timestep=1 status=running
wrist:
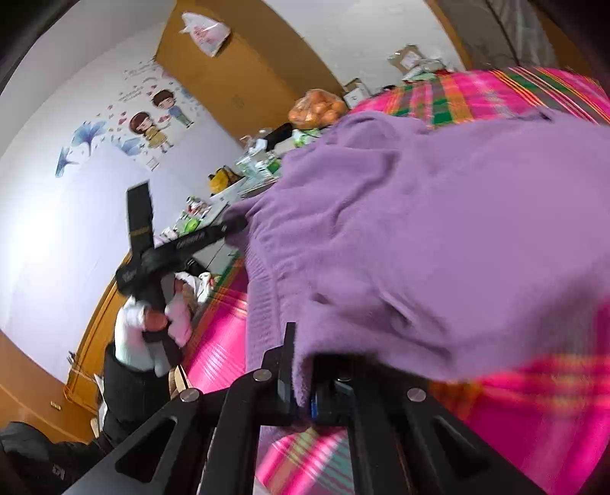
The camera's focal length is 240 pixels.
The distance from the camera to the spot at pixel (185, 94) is 1.381 meters.
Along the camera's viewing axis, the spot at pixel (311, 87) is 1.202 meters out.
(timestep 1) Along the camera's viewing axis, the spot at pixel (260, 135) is 1.170 meters out.
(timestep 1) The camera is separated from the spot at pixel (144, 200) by 0.200 meters.
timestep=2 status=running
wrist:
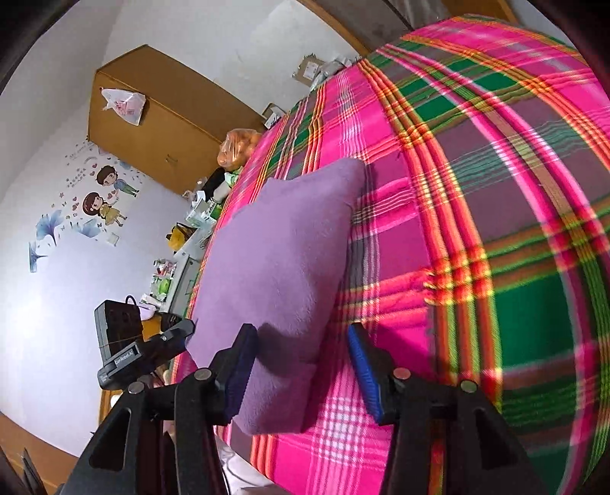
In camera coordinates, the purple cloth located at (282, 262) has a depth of 0.142 meters.
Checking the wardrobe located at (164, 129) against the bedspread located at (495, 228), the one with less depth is the bedspread.
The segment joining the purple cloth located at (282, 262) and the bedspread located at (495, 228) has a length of 0.124 meters.
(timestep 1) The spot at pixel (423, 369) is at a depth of 0.086 meters.
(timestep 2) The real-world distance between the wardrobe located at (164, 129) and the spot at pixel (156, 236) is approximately 0.885 meters.
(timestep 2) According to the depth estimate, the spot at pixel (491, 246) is 0.086 meters from the camera.
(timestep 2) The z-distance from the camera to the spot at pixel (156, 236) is 1.664 meters.
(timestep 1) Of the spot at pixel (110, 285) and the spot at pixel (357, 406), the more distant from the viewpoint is the spot at pixel (110, 285).
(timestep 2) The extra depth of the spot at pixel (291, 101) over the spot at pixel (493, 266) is 1.394 meters.
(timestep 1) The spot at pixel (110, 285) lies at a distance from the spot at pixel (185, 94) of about 1.619 meters.
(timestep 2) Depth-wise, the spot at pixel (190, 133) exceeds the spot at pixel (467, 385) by 1.167 meters.
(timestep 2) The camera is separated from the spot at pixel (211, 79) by 1.302 meters.
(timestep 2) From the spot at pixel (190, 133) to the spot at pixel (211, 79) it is 0.622 meters.
